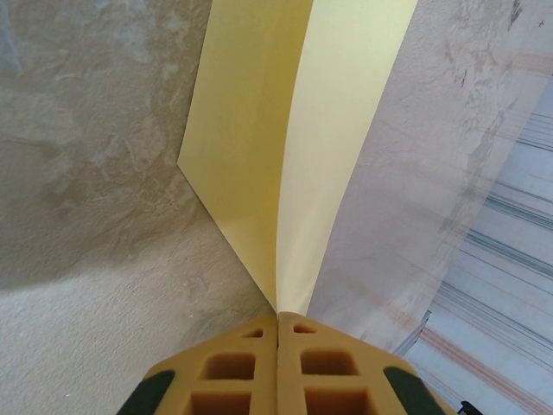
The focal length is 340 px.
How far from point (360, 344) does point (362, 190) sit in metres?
0.128

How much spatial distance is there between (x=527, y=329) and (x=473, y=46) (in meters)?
0.565

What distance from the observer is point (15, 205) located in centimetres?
7.0

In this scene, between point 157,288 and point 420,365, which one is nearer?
point 157,288

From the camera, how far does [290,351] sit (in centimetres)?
7.0

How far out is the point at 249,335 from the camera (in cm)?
7.9

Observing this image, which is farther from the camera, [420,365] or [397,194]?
[420,365]

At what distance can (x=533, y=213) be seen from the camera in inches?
21.37

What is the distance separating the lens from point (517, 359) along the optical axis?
58.6 centimetres

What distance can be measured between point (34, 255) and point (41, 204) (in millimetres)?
13

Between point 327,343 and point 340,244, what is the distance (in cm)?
13.2

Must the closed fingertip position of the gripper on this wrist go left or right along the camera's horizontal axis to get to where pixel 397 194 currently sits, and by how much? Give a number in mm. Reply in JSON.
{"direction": "right", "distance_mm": 86}

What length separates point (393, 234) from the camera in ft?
0.879

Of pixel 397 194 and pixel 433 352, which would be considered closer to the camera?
pixel 397 194

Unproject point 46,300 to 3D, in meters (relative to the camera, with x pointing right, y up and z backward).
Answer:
(-0.057, -0.024, -0.084)

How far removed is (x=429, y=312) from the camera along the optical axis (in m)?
0.674

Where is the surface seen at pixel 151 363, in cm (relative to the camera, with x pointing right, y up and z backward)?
(-4.5, -5.9, -12.4)

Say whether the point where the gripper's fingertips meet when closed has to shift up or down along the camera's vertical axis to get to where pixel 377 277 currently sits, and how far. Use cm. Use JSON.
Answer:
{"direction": "down", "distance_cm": 2.7}

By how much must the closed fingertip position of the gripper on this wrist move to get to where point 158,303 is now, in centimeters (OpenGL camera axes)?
(-3.9, 0.1, -2.0)

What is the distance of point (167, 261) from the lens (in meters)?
0.108

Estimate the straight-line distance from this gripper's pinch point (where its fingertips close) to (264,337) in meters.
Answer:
0.018

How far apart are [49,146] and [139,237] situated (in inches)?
1.38

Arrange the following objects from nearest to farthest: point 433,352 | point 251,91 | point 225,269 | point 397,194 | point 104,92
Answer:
1. point 104,92
2. point 251,91
3. point 225,269
4. point 397,194
5. point 433,352

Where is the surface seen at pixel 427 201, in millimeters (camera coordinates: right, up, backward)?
(136, 3, -297)

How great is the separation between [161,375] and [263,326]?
28 mm

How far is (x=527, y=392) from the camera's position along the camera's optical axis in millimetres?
583

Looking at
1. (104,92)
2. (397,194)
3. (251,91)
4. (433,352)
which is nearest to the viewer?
(104,92)
